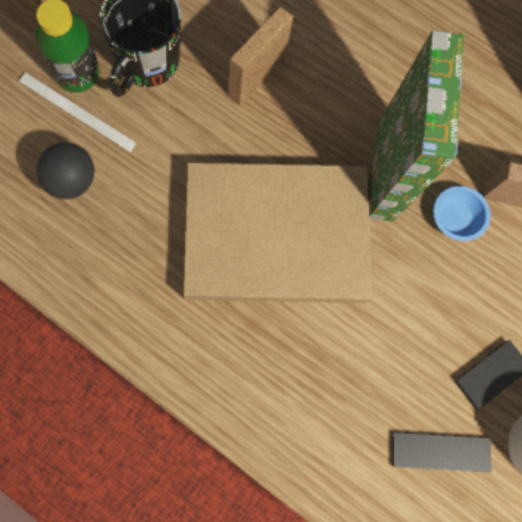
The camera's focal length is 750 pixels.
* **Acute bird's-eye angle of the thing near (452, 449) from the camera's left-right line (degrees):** 2
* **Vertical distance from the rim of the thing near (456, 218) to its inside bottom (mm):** 16
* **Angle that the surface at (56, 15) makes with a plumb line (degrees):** 90
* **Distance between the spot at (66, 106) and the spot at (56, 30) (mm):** 117
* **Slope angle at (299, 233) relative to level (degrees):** 0
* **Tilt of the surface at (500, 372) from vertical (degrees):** 90
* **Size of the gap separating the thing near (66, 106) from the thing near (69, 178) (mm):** 33
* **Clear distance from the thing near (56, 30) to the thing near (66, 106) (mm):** 8
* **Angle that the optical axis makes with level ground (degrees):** 79
